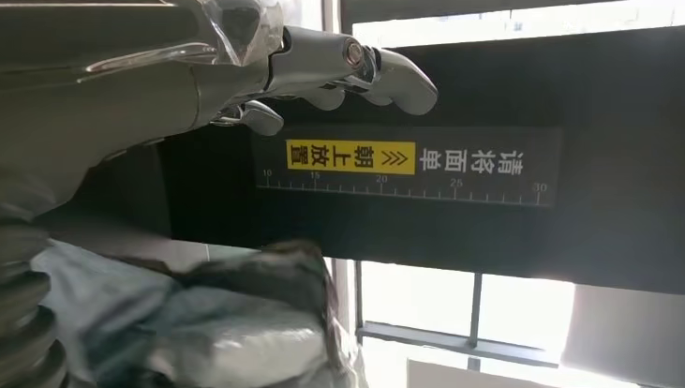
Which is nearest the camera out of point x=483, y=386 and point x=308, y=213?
point x=308, y=213
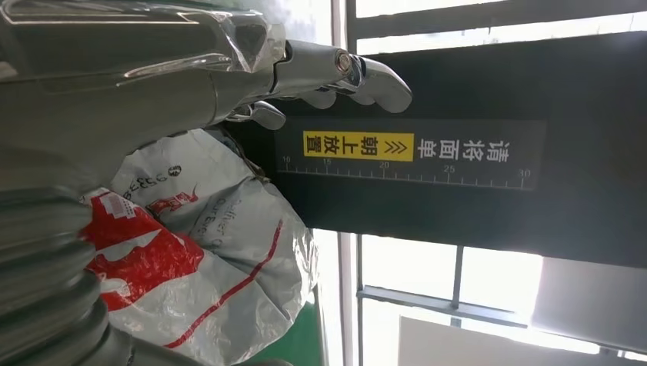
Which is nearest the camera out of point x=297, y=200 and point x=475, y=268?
point x=297, y=200
